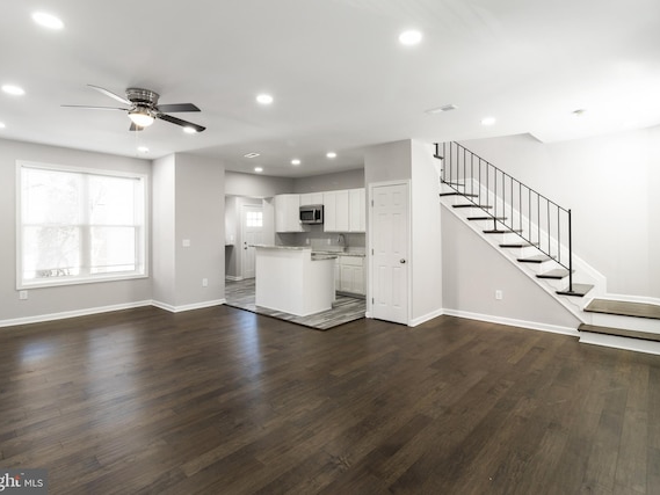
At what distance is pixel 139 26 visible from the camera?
236cm

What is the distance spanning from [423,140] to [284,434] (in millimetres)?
4420

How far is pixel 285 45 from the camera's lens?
2.59 metres

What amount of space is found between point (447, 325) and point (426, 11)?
4127 mm

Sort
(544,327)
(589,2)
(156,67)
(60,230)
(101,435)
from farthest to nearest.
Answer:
(60,230) → (544,327) → (156,67) → (101,435) → (589,2)

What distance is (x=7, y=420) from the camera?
2.69 meters

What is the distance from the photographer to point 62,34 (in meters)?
2.46

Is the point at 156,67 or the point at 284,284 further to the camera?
the point at 284,284

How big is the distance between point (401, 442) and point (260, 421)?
1039 millimetres

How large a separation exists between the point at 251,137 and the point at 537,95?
3649 millimetres

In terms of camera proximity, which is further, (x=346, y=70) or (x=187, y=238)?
(x=187, y=238)

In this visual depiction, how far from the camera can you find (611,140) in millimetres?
5004

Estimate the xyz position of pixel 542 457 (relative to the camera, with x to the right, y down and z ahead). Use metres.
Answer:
(1.32, 1.31, 2.14)

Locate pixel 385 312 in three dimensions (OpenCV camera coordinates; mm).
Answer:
(870, 1010, 5409)

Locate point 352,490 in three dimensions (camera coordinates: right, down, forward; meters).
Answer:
(0.12, 1.32, 1.88)

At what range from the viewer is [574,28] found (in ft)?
7.57

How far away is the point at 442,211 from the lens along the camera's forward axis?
5.76m

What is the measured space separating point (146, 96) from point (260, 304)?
13.1ft

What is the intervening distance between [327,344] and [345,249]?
4.12m

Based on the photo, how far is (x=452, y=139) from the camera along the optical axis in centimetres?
524

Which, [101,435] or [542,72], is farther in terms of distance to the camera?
[542,72]

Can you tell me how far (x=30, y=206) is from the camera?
5655 mm

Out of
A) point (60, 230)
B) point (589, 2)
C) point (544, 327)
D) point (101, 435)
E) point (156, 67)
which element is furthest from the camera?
point (60, 230)
